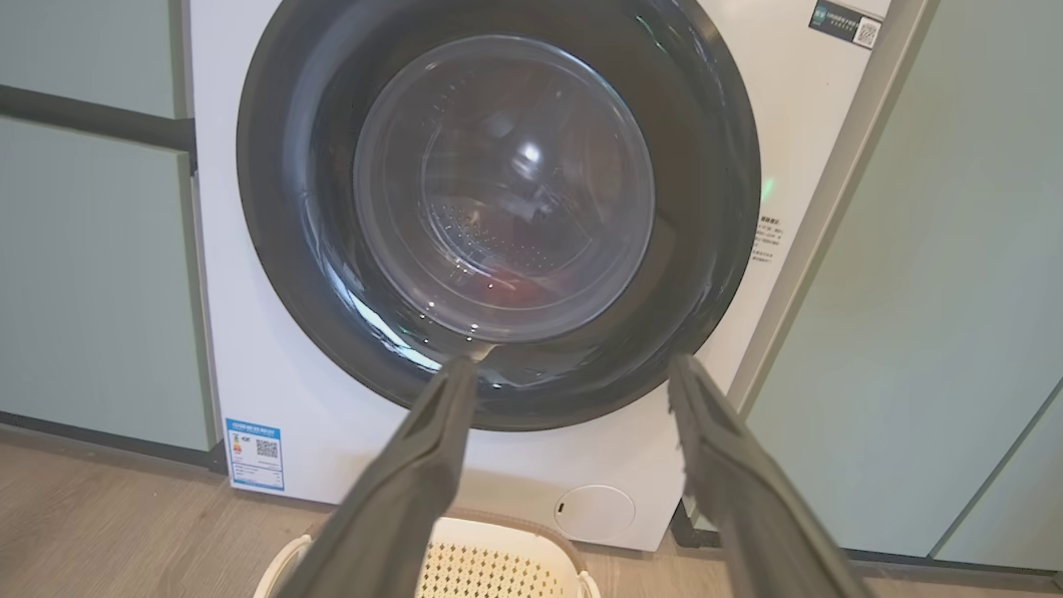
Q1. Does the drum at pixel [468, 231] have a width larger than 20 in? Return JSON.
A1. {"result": false}

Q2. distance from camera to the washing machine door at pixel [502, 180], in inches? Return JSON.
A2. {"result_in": 20}

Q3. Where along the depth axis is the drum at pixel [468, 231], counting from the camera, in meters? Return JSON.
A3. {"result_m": 0.54}

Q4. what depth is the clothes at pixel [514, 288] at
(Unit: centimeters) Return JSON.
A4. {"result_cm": 56}

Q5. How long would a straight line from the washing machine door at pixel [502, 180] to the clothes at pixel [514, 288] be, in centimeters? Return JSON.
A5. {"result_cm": 12}

